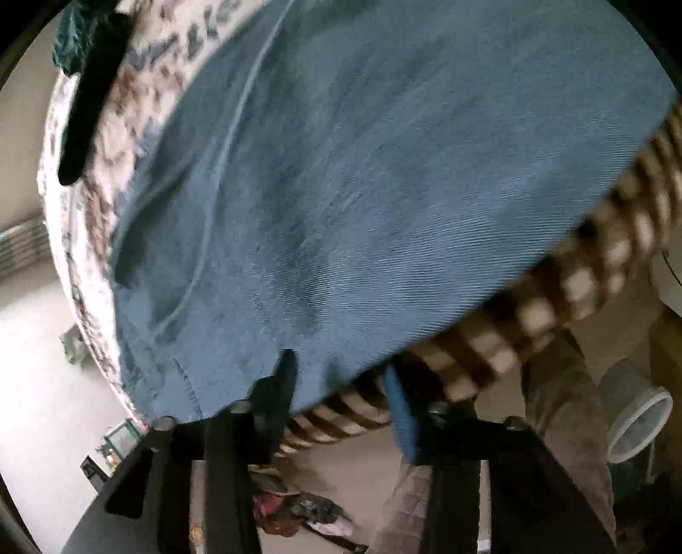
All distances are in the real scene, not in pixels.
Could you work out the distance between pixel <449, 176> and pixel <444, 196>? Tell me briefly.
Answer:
roughly 0.7 cm
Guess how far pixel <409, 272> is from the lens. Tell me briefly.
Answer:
About 8.7 cm from the camera.
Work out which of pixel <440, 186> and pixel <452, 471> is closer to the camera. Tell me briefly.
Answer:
pixel <452, 471>
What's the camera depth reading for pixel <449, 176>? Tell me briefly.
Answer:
About 7.3 cm from the camera.
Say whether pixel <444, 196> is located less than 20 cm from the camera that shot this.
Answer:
yes
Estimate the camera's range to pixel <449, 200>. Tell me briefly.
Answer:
It's 7.4 cm away.
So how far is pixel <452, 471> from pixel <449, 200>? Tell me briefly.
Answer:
roughly 7.9 cm
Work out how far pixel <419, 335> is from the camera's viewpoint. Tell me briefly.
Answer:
The camera is 8.9 cm from pixel <419, 335>.
